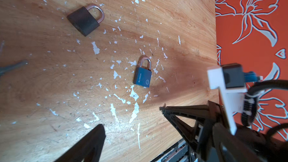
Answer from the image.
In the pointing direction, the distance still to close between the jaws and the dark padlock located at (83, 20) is 11.4 cm.
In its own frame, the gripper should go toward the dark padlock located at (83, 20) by 11.0 cm left and 7.3 cm up.
